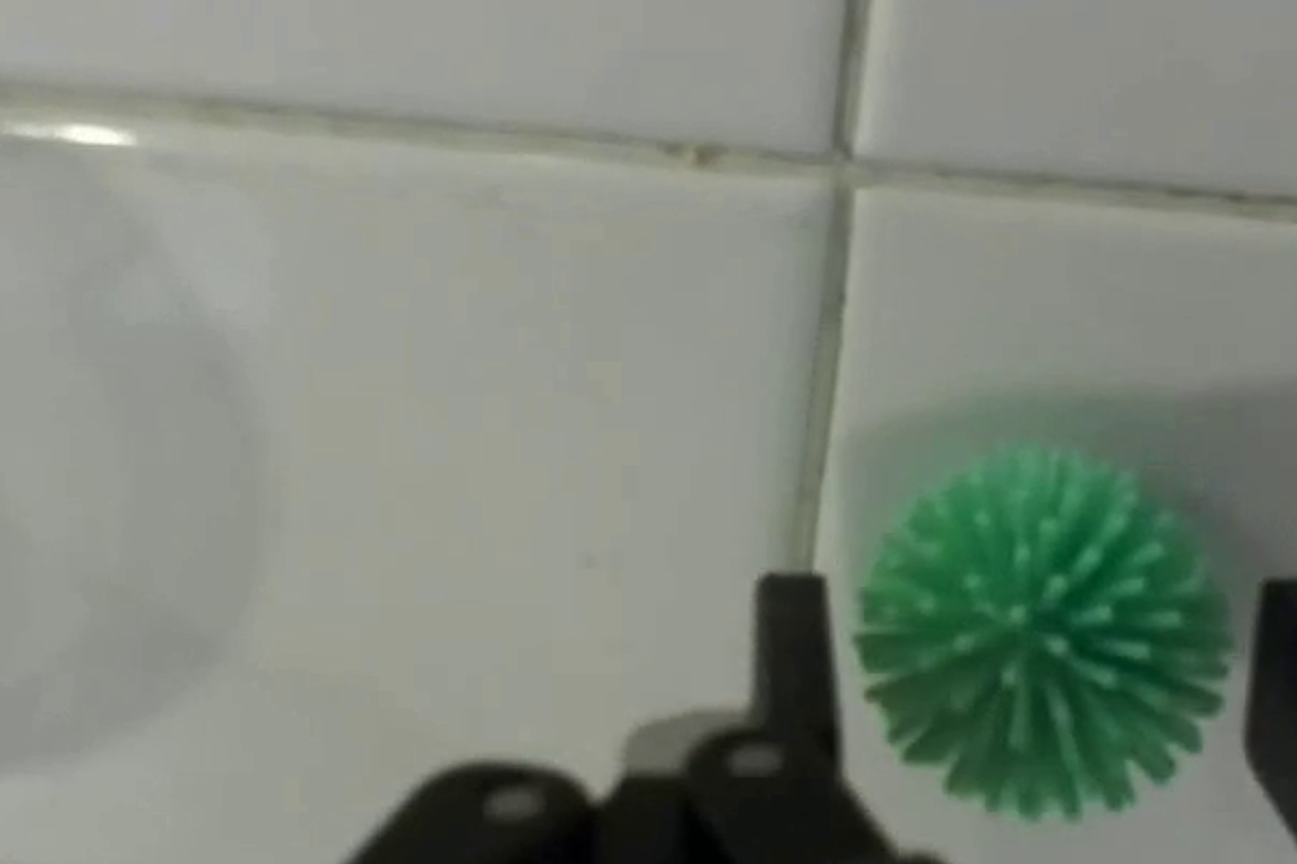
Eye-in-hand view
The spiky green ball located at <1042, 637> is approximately 4 cm in width.
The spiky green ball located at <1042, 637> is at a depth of 16 cm.
